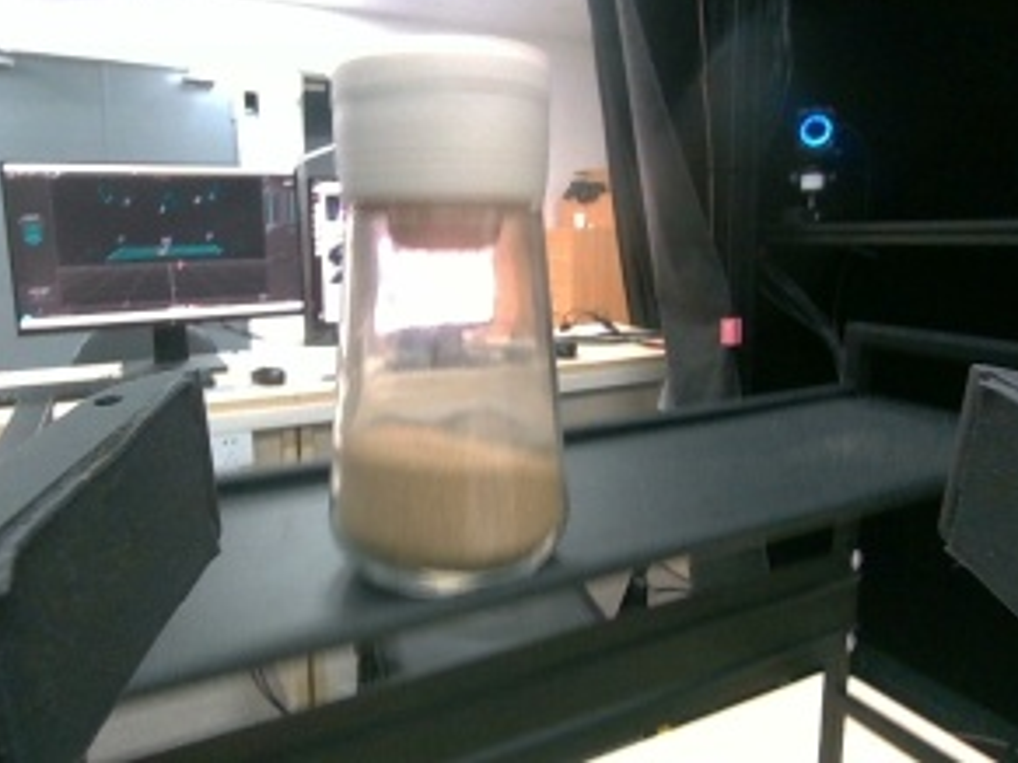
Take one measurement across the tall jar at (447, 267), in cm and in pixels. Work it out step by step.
Actual size: about 14.2 cm
Edge pixels: (447, 40), (447, 596)
Size in pixels = 596 - 40 = 556 px
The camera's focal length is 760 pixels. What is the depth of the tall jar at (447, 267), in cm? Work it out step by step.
Distance = focal length * actual size / size in pixels = 760 * 14.2 / 556 = 19.4 cm
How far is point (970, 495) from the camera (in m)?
0.090
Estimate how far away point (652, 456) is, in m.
0.320
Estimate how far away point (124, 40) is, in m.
3.178
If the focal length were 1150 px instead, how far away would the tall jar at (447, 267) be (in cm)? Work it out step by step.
Distance = focal length * actual size / size in pixels = 1150 * 14.2 / 556 = 29.4 cm
